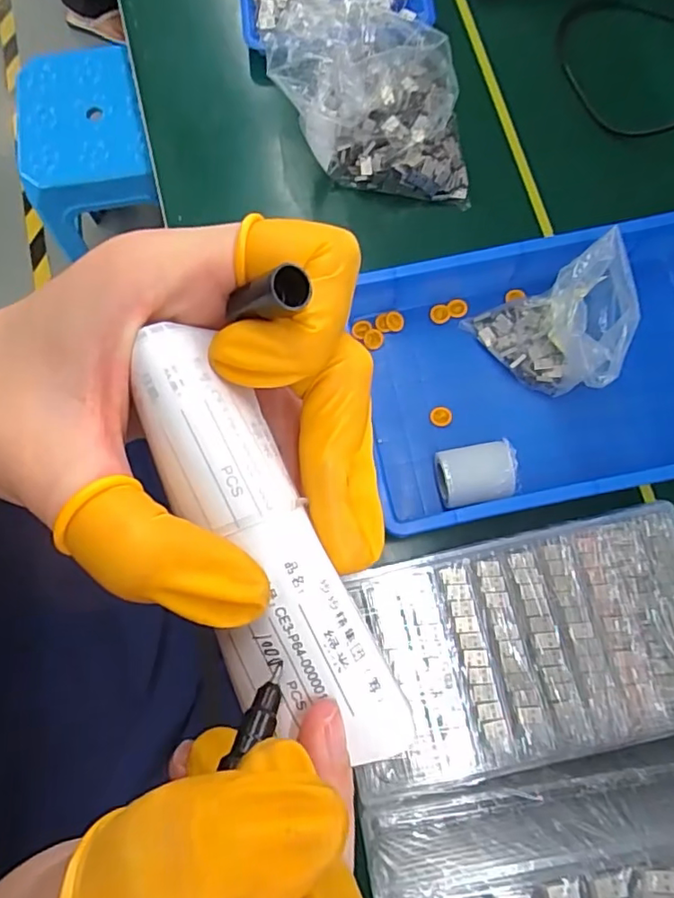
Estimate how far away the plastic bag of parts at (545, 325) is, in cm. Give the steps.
Opposite edges: (465, 327), (619, 229)
Real size ~ 16.3 cm
Size in the image = sqrt((619 - 465)**2 + (327 - 229)**2) = 183 px
Focal length ~ 570 px
Depth = focal length * real size / size in the image = 570 * 16.3 / 183 = 50.8 cm
